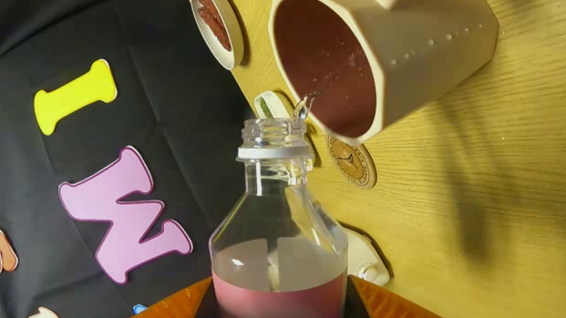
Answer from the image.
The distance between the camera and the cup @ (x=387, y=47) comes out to 98 mm.
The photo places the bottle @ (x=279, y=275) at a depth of 103 mm.
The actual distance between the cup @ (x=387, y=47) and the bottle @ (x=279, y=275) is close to 104 mm.
